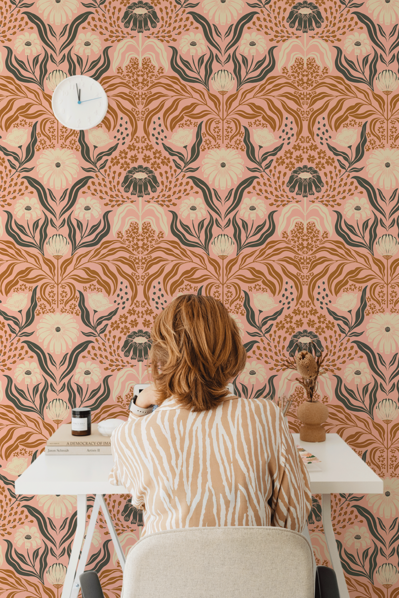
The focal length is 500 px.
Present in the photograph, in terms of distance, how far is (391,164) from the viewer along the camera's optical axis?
2.02 m

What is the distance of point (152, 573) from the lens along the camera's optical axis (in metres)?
0.84

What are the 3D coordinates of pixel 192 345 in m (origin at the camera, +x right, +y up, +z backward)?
(-0.01, -0.10, -1.11)

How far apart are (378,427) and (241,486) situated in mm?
1220

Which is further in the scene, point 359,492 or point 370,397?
point 370,397

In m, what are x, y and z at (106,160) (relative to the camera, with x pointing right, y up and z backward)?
(-0.38, 0.56, -2.02)

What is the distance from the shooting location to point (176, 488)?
39.8 inches

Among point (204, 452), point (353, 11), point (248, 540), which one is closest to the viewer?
point (248, 540)

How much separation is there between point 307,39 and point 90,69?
880 millimetres

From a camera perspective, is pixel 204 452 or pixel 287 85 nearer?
pixel 204 452

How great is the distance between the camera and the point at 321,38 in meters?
2.00

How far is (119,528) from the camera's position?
201 centimetres

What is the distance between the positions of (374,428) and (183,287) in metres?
0.97

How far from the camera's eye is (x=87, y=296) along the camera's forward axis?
2.03m

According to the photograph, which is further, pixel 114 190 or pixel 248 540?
pixel 114 190

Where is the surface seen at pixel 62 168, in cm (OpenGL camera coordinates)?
(-56, 53, -202)

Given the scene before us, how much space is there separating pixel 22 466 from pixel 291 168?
1.63 metres

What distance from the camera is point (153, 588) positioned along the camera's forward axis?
32.9 inches

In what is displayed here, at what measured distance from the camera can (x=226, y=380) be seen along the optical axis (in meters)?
1.13

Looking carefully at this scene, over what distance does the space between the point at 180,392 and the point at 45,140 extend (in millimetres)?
1390

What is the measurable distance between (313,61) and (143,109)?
2.33 ft

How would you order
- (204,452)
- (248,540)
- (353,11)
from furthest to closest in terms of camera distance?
1. (353,11)
2. (204,452)
3. (248,540)

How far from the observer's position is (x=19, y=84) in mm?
2016
